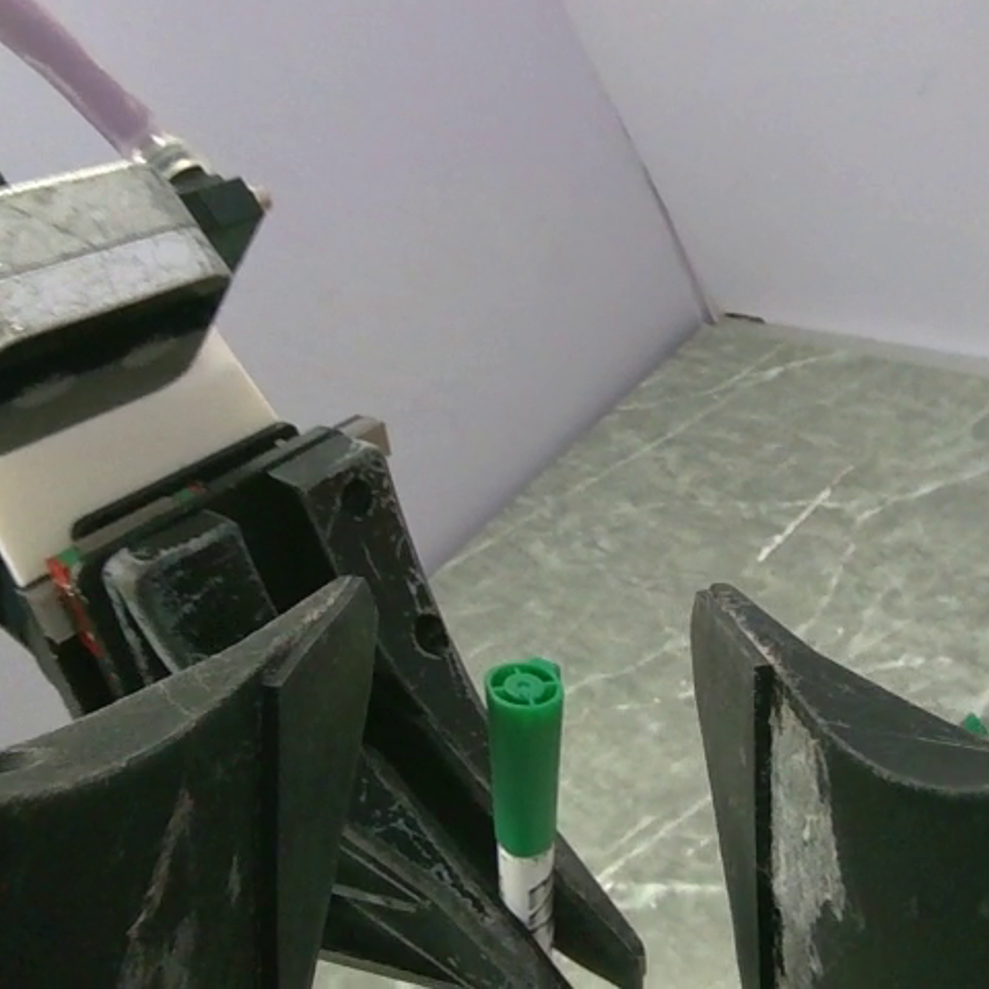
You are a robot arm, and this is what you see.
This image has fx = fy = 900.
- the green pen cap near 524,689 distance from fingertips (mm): 18
